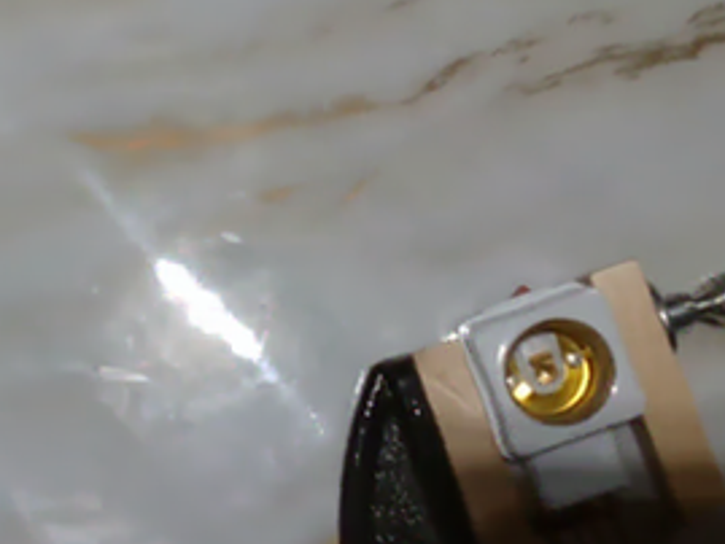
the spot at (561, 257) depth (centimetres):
38.7
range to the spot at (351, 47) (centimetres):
39.1
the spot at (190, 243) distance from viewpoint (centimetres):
38.2
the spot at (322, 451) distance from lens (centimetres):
37.7
